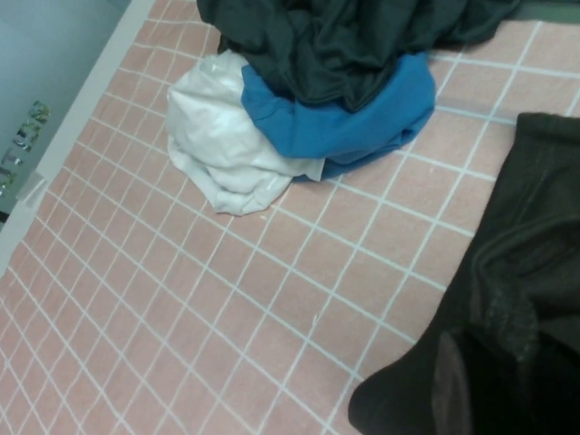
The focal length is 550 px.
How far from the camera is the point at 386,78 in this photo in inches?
15.23

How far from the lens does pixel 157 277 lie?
0.537m

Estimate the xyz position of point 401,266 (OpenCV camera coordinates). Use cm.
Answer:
(7.5, 3.3, 36.7)

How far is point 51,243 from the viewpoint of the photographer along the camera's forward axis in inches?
27.82

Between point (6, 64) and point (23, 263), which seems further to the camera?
point (6, 64)

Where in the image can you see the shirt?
(559,241)

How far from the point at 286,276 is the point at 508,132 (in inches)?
7.51

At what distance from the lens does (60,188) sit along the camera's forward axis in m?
0.748

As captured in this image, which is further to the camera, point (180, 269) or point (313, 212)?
point (180, 269)

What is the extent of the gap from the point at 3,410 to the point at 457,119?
23.28 inches

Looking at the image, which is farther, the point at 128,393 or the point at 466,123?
the point at 128,393

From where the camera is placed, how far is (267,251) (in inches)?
17.83

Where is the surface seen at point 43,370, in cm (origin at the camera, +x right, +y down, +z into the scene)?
(-27.3, 17.0, 61.0)

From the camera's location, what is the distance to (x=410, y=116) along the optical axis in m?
0.387

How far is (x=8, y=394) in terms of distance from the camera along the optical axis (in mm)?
643

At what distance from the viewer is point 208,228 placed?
0.513 m

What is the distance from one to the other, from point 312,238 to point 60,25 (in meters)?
1.185

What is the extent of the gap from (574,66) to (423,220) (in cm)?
13.2
